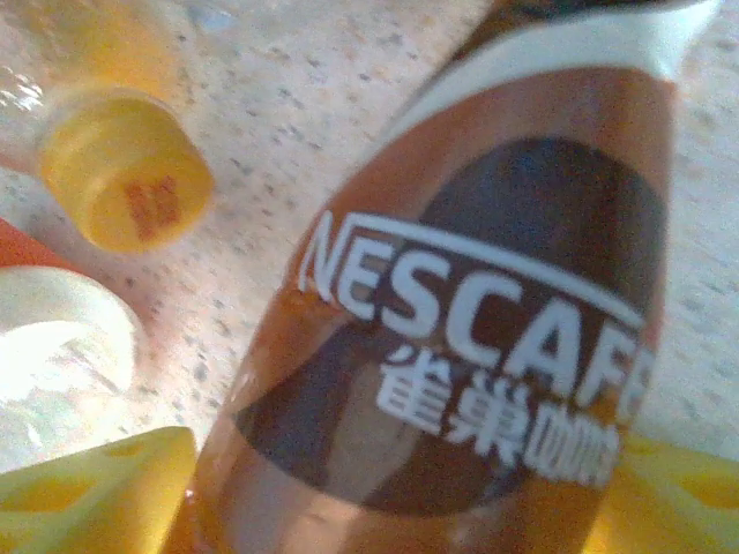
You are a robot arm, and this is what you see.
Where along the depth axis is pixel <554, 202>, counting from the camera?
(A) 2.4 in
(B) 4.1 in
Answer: (A)
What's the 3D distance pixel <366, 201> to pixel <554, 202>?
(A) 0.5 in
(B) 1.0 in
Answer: (B)
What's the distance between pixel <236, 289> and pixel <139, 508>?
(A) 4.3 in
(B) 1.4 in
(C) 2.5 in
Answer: (C)
